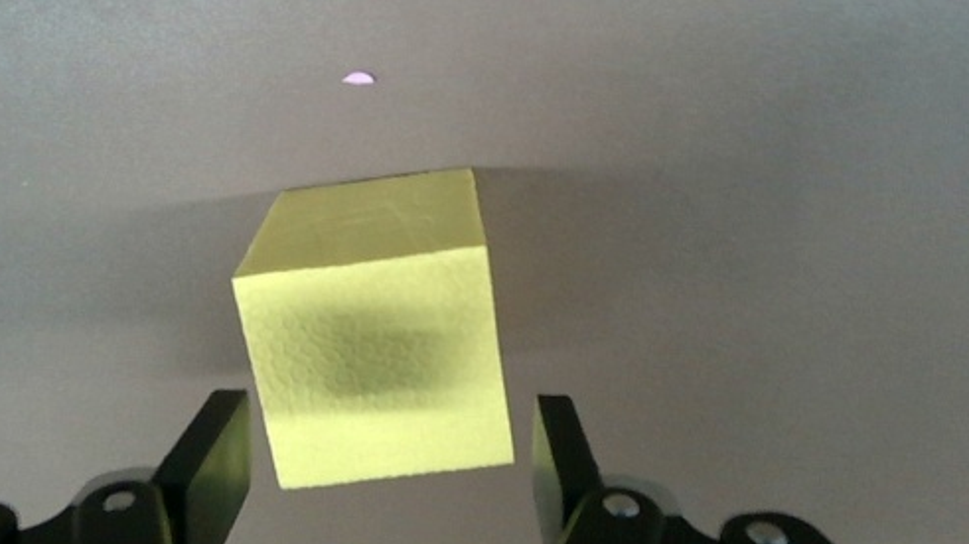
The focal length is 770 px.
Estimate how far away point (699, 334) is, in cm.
25.6
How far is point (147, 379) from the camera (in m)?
0.257
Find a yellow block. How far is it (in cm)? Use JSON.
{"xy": [375, 334], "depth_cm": 18.3}
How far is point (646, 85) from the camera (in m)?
0.232
